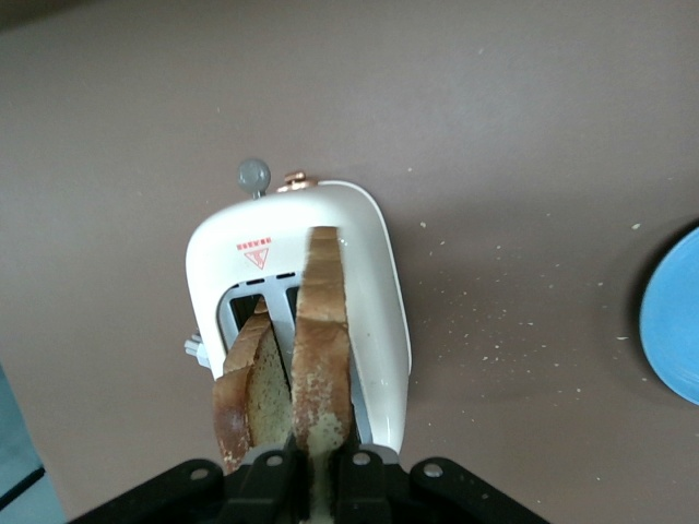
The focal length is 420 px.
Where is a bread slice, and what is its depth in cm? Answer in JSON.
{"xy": [321, 404], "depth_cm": 12.4}
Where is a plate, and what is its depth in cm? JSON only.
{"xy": [671, 299], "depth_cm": 39.0}
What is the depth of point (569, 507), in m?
0.46
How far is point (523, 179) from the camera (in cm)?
39.5
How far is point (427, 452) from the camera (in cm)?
47.5
